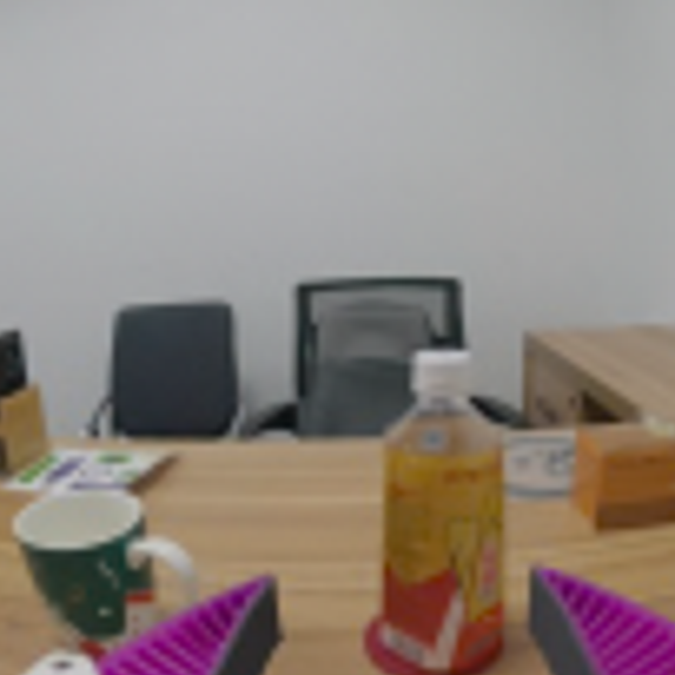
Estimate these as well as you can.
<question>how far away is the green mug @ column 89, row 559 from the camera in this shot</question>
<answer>That's 0.287 meters.</answer>
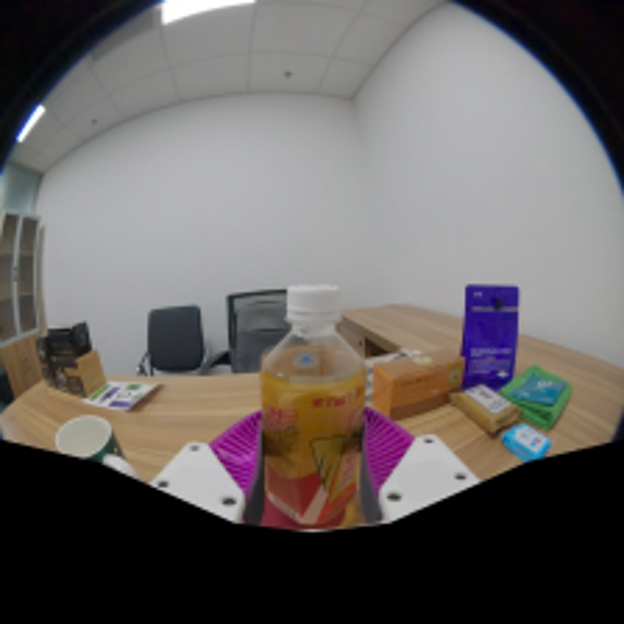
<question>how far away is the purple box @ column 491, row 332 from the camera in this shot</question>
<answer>That's 0.358 meters.</answer>
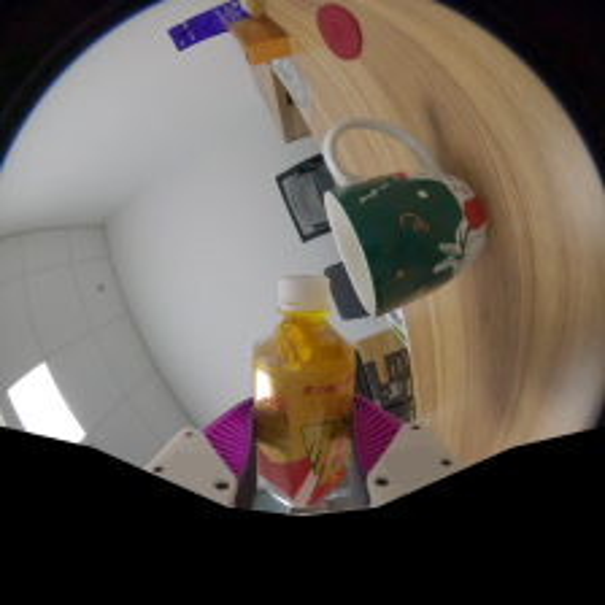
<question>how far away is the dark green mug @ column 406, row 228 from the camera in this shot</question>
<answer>That's 0.104 meters.</answer>
